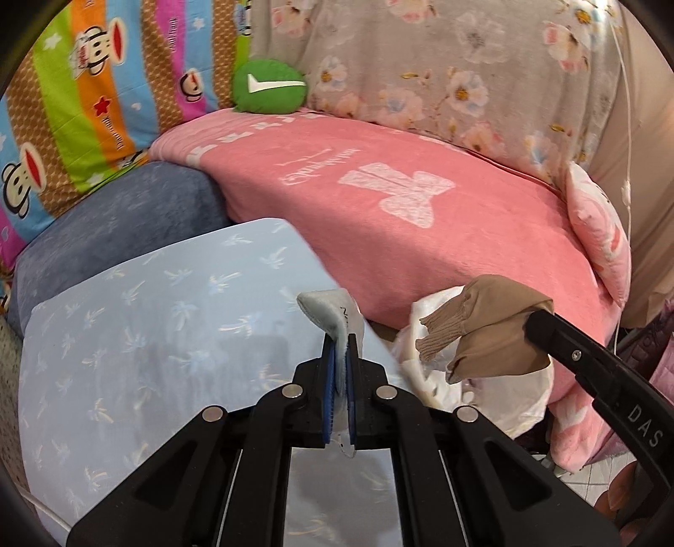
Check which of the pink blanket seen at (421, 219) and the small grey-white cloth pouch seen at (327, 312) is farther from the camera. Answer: The pink blanket
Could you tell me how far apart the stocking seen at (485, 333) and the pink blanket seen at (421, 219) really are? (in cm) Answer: Approximately 35.1 centimeters
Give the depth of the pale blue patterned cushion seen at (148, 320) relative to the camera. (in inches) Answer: Approximately 11.5 inches
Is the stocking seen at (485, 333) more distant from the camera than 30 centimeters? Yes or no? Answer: No
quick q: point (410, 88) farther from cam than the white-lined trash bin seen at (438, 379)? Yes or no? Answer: Yes
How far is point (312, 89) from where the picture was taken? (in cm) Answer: Approximately 95.9 centimeters
